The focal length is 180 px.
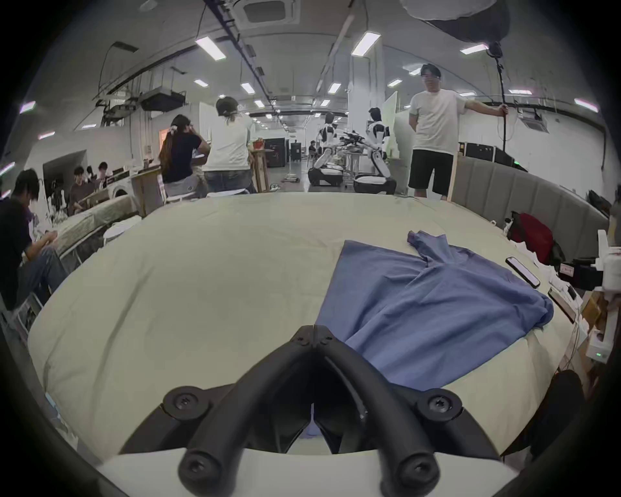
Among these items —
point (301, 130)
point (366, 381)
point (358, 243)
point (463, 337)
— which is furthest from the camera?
point (301, 130)

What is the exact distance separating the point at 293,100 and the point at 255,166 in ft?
23.123

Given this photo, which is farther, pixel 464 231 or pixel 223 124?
pixel 223 124

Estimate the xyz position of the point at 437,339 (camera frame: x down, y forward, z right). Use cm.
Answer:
(12.5, 19.6, 17.5)

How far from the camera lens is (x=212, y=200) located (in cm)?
89.5

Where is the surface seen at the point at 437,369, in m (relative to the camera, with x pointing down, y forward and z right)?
(0.154, 0.165, 0.161)

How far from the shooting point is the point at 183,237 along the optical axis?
1.658ft

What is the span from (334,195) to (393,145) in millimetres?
3017

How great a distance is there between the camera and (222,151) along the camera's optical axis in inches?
44.32

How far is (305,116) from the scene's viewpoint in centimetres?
628.3

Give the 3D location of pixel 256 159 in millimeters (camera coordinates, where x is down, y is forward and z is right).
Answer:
(-860, 1590, -525)

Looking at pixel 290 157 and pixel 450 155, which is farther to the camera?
pixel 290 157

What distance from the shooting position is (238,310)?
26.9cm

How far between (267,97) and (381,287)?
8833 mm

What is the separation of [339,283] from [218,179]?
4.109 ft

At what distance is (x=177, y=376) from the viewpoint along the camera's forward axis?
15.5 cm

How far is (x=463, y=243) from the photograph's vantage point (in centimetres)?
48.7

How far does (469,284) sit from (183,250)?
2.341 ft

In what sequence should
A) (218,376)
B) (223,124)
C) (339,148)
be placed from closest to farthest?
1. (218,376)
2. (223,124)
3. (339,148)

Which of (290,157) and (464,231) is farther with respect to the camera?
(290,157)

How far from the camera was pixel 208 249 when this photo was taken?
0.437m

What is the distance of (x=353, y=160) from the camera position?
12.103 ft

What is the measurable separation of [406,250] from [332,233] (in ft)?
0.693
